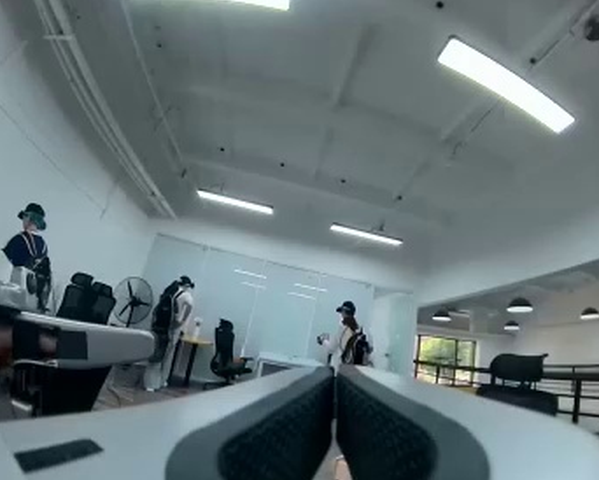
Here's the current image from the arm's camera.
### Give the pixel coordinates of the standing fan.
(132, 302)

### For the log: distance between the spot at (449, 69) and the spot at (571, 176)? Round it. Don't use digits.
one hundred ninety-four centimetres

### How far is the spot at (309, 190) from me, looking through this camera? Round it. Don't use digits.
four hundred fifty-eight centimetres

